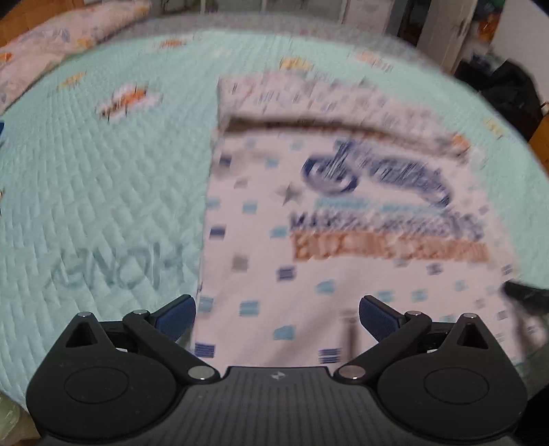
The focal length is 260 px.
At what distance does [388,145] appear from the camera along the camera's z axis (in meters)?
0.30

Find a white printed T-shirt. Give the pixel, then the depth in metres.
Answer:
[343, 240], 0.206 metres

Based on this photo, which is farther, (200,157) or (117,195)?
(200,157)

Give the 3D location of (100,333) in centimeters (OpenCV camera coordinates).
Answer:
(-6.1, 3.3, 6.9)

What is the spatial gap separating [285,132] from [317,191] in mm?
97

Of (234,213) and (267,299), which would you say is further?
(234,213)

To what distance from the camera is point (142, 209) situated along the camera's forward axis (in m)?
0.20

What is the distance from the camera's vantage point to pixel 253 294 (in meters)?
0.17

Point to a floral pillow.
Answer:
(62, 45)

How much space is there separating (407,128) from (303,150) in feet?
0.63

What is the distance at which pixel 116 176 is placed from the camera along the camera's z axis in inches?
8.86

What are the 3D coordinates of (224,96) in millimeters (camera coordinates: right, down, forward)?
(-71, -191, 305)

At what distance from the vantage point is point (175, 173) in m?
0.23

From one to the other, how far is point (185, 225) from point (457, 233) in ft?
0.89

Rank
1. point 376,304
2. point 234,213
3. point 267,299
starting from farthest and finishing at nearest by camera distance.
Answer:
1. point 234,213
2. point 267,299
3. point 376,304

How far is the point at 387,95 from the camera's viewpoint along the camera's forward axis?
394 millimetres

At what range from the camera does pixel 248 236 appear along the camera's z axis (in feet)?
0.64

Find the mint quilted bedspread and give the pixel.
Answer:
(103, 206)

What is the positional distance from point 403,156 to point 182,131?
0.914 feet

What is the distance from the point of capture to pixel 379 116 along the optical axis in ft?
1.08
